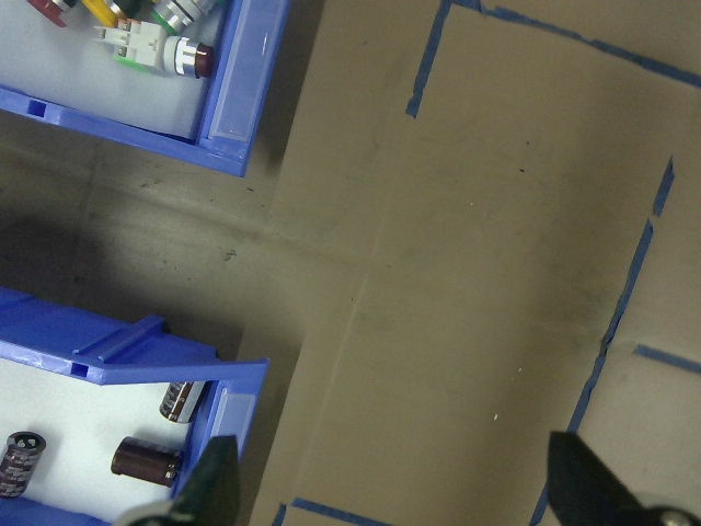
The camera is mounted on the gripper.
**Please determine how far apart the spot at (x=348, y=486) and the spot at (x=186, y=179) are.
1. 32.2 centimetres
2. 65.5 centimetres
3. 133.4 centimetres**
1

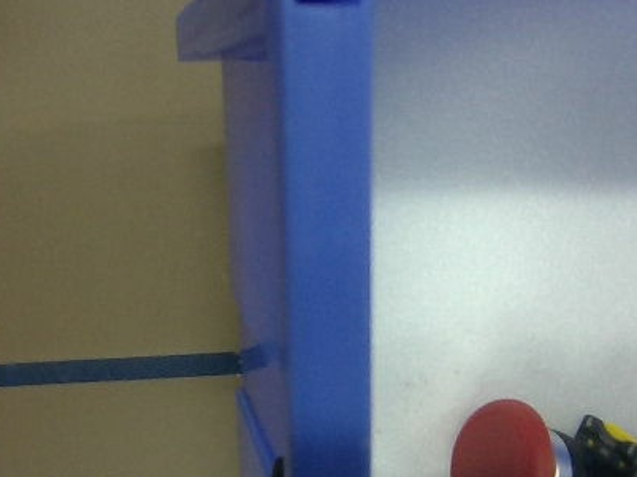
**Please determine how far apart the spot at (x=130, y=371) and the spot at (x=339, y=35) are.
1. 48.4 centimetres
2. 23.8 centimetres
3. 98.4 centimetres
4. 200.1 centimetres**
2

